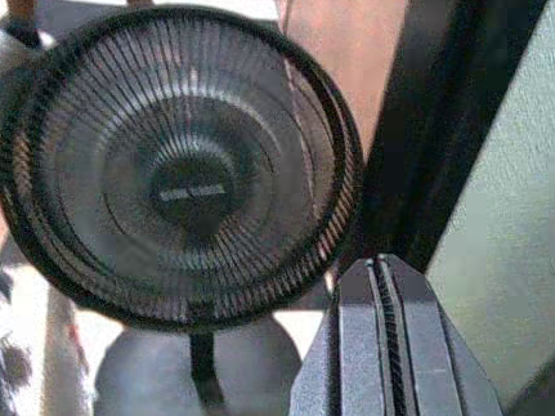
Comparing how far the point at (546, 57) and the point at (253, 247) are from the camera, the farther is the point at (253, 247).
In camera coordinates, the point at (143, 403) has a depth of 82.4 centimeters.
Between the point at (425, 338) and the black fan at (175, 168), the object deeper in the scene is the black fan at (175, 168).
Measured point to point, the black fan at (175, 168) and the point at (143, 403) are 47.9 centimeters apart.
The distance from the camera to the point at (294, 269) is 54.8 centimeters.
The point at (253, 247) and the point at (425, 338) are 47.0 centimeters apart.
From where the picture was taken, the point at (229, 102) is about 49.0 centimeters away.
